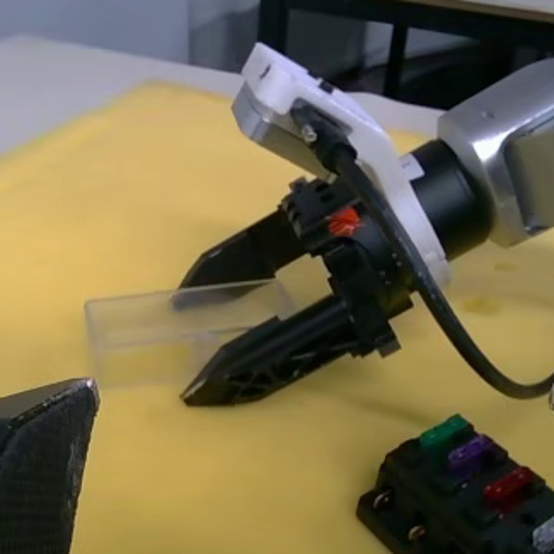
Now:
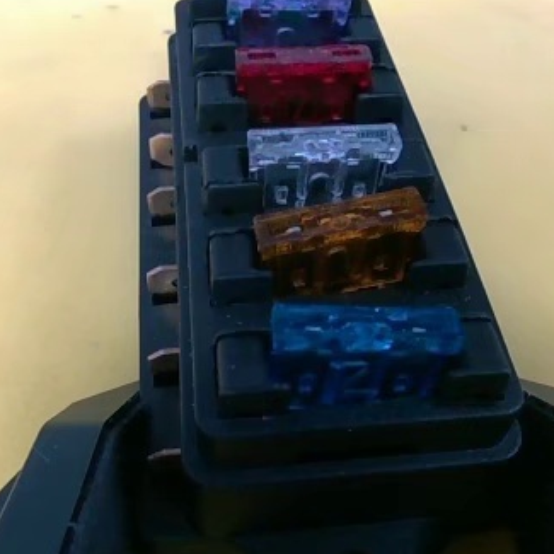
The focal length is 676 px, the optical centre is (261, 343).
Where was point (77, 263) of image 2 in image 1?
out of view
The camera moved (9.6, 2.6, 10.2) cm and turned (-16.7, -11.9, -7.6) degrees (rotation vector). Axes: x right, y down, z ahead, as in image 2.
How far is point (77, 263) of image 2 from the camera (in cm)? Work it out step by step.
Match in image 1: out of view, so can't triangulate
Depth ≈ 12.1 cm
